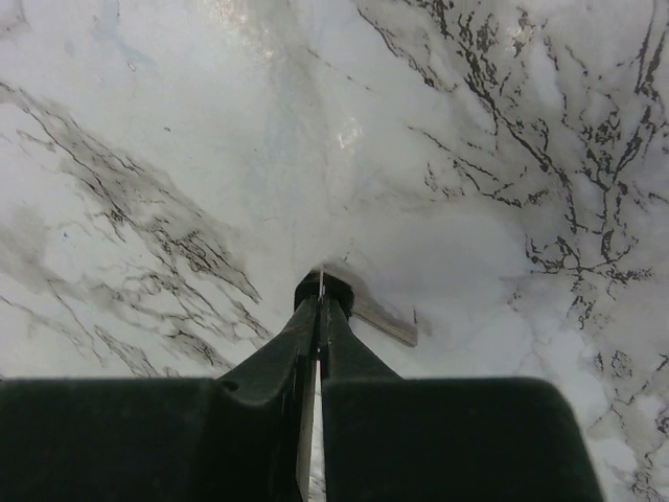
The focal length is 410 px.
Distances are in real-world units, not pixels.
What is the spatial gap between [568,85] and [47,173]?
0.18m

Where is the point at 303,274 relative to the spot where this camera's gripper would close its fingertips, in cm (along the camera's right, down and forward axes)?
(-0.7, -1.1, 1.0)

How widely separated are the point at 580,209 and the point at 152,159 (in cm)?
14.3

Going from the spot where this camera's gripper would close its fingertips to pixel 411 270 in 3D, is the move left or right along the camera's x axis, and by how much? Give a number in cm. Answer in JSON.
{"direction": "right", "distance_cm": 3.2}

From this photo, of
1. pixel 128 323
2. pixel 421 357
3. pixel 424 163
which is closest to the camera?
pixel 424 163

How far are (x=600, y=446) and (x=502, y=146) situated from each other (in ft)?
0.46

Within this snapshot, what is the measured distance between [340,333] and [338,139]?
5.9 centimetres

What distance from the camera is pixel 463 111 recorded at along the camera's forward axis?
0.12 metres

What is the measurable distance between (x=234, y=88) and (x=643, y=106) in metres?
0.11

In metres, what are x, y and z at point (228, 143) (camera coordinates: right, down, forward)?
(-0.036, -0.037, 0.137)

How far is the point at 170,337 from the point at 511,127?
0.566 feet

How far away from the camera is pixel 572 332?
14.5cm

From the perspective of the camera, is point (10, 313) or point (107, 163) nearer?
point (107, 163)

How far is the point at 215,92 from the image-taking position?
129mm

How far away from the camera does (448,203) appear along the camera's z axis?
13.0 cm

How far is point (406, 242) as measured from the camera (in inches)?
5.56

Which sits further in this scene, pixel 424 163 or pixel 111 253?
pixel 111 253

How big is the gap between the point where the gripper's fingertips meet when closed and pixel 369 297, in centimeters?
2.0

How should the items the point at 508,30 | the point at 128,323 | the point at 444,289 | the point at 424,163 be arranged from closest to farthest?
1. the point at 508,30
2. the point at 424,163
3. the point at 444,289
4. the point at 128,323

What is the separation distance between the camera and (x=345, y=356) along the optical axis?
92 millimetres

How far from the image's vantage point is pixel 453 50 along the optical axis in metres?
0.11

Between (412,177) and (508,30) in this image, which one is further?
(412,177)

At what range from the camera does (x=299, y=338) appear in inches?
4.12

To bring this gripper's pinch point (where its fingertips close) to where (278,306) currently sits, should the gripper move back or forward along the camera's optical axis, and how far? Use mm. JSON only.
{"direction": "forward", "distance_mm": 22}

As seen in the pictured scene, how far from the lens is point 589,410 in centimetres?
16.3

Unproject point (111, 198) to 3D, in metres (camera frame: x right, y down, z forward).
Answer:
(-0.089, -0.022, 0.161)

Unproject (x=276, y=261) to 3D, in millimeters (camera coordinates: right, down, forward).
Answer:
(-23, 3, 159)
